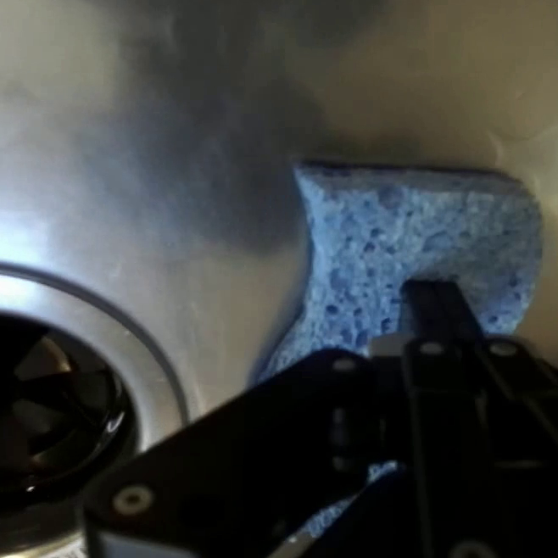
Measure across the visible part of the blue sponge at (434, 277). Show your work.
Physical span ≈ 6.5 cm
Endpoints: (309, 271), (535, 282)
Span in pixels = √((535 - 309)² + (282 - 271)²) = 226 px
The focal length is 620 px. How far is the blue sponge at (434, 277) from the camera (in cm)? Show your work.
Distance = focal length · physical span / span in pixels = 620 · 6.5 / 226 = 17.8 cm
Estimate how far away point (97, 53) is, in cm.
14.1
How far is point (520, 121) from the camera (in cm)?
17.1
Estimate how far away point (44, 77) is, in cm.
14.0
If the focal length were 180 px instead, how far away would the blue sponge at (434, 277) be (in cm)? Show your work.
Distance = focal length · physical span / span in pixels = 180 · 6.5 / 226 = 5.2 cm
